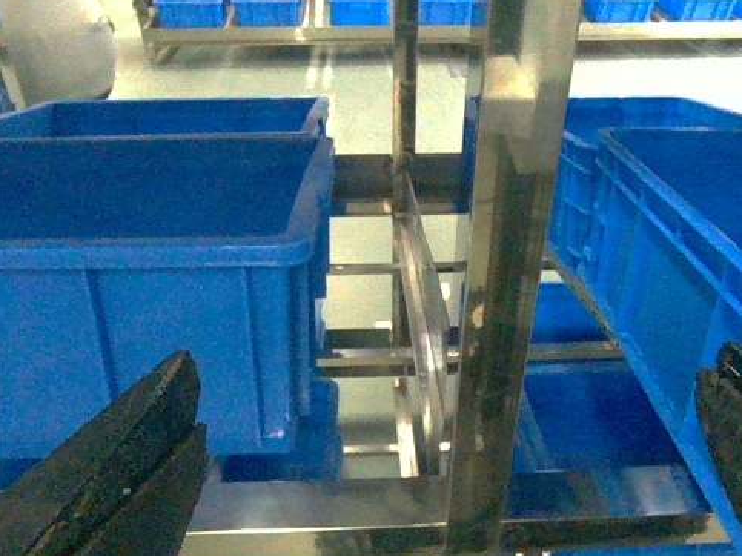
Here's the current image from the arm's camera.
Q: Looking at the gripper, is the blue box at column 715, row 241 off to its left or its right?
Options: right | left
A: right
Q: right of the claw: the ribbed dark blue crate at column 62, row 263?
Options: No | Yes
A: No
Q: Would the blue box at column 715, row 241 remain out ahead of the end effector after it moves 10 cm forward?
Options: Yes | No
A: Yes
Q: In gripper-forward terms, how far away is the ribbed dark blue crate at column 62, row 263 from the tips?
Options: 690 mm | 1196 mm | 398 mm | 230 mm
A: 230 mm
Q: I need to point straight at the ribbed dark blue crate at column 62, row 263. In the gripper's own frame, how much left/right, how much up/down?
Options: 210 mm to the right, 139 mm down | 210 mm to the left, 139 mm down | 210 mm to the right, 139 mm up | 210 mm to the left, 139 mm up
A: 210 mm to the left, 139 mm down
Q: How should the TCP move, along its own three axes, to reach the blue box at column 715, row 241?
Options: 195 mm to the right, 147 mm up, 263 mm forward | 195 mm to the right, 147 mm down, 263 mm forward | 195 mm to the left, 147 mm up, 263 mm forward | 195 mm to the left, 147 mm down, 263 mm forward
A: 195 mm to the right, 147 mm down, 263 mm forward
